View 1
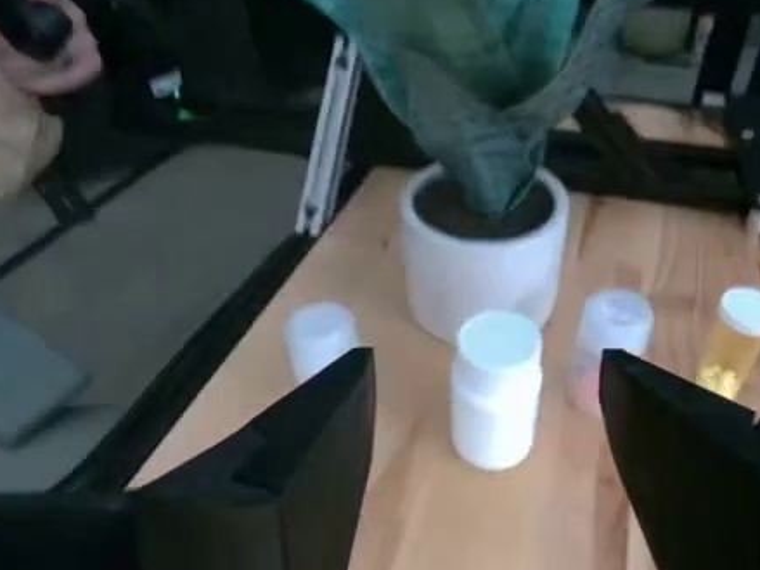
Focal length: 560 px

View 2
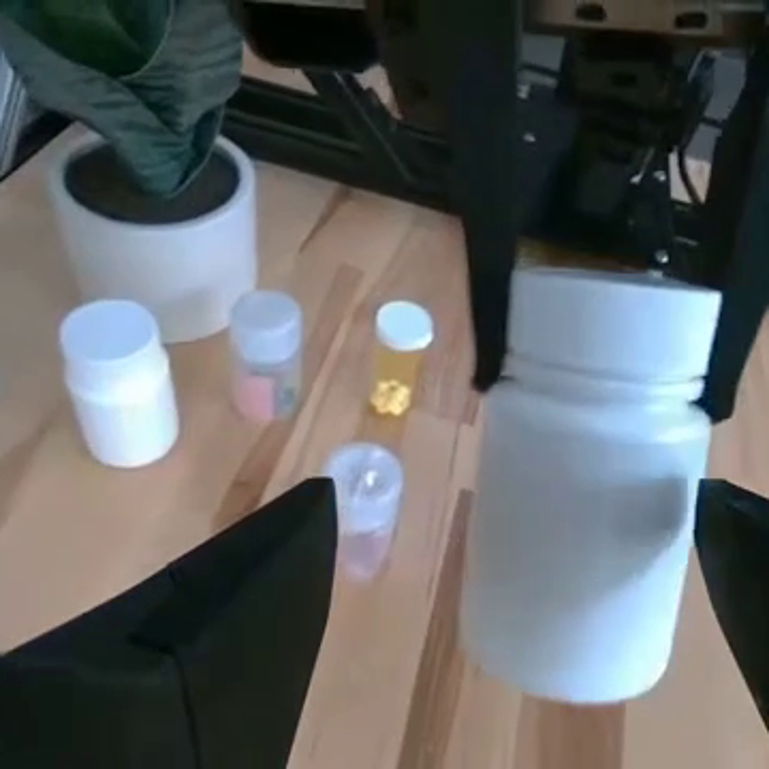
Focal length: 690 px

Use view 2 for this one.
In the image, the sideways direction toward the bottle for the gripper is right.
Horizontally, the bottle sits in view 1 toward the right.
